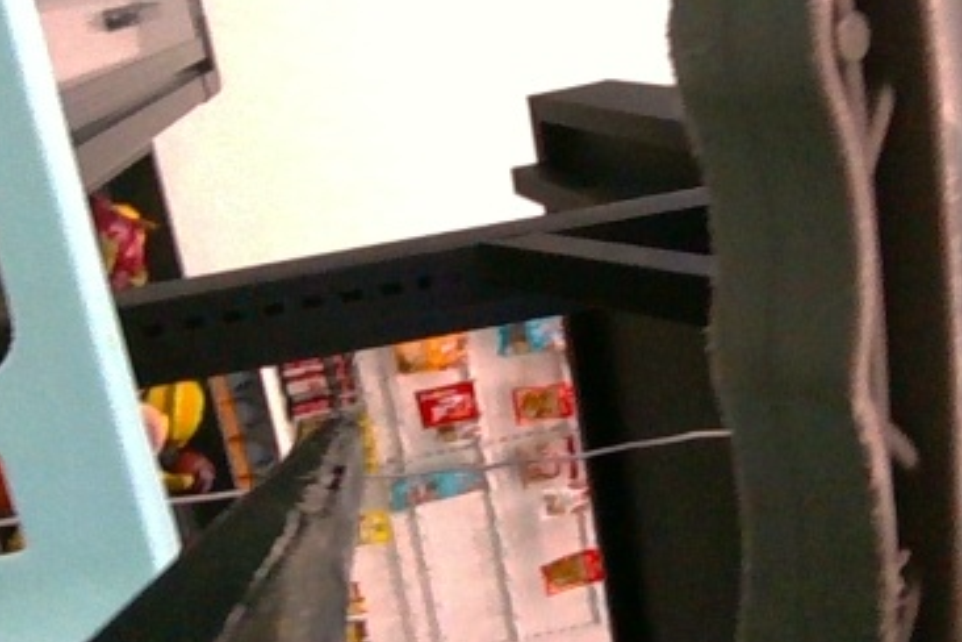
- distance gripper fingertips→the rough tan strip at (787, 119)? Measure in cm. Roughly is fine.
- 5cm
